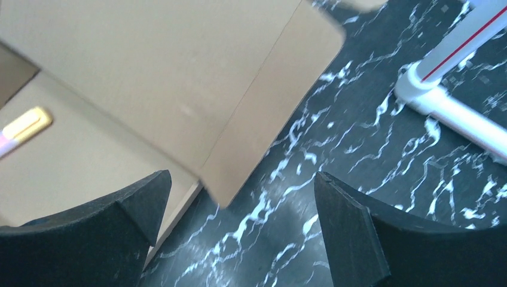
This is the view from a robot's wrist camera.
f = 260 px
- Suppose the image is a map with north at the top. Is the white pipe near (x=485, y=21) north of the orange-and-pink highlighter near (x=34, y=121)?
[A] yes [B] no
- [A] yes
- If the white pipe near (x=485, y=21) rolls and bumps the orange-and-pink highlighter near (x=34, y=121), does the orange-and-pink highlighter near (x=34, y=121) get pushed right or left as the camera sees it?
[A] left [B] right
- [A] left
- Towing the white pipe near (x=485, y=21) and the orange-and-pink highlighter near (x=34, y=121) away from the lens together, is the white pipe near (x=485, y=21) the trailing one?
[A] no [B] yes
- [B] yes
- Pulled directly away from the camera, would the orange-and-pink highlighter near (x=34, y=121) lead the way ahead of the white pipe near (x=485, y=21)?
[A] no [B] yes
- [B] yes
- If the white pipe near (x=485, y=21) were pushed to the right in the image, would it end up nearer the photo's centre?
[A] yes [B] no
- [B] no
